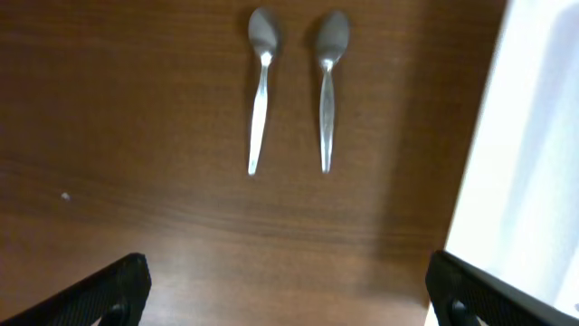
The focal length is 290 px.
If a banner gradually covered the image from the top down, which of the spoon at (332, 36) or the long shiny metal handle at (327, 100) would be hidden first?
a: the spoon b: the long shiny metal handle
a: the spoon
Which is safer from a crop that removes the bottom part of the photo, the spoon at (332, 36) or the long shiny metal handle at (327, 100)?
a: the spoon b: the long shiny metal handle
a: the spoon
